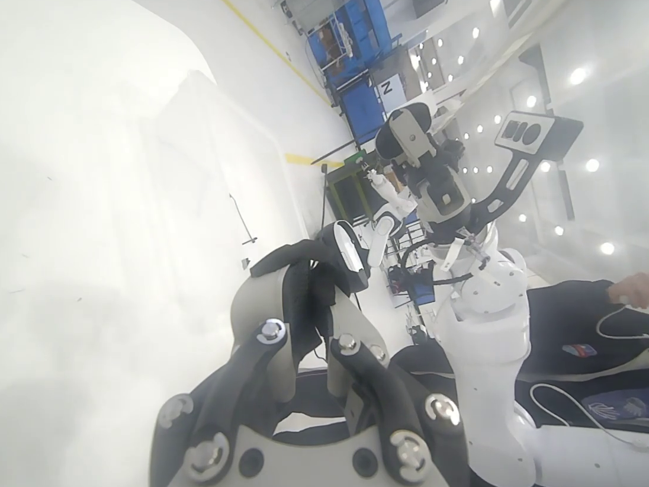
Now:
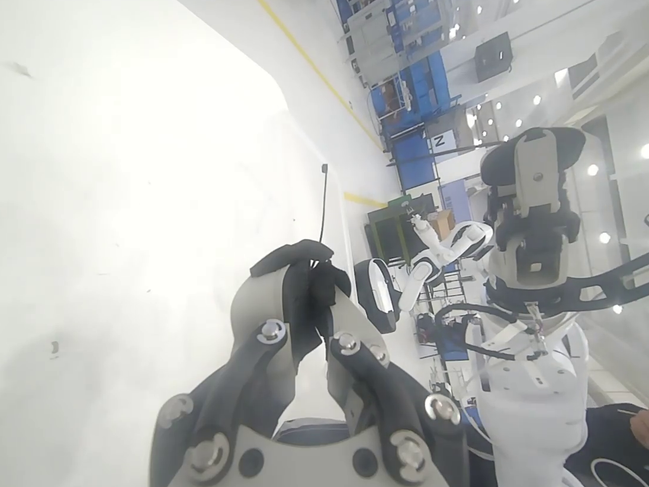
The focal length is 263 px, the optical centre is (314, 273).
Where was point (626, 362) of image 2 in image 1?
[567, 277]
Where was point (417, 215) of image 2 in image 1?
[372, 171]
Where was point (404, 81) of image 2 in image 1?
[342, 23]
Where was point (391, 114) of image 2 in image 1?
[333, 62]
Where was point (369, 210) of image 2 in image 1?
[326, 171]
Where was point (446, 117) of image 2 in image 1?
[390, 61]
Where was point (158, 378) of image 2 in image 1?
[113, 385]
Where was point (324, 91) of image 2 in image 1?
[256, 43]
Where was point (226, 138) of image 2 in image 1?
[137, 113]
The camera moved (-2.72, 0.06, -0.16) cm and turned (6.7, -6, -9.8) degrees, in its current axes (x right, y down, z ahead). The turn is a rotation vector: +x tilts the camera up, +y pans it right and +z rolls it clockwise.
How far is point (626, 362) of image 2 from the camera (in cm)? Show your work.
Match in image 1: (567, 277)
Lens distortion: small
Without the rotation = (567, 277) rotated by (-6.7, 6, 9.8) degrees = (624, 362)
Shift in x = 624 - 626 = -2 px, too small to triangulate
Depth by eye ≈ 532.5 cm
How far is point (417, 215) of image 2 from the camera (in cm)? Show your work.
Match in image 1: (372, 171)
Lens distortion: small
Without the rotation = (372, 171) rotated by (-6.7, 6, 9.8) degrees = (413, 216)
Shift in x = 413 - 417 = -4 px, too small to triangulate
Depth by eye ≈ 207.4 cm
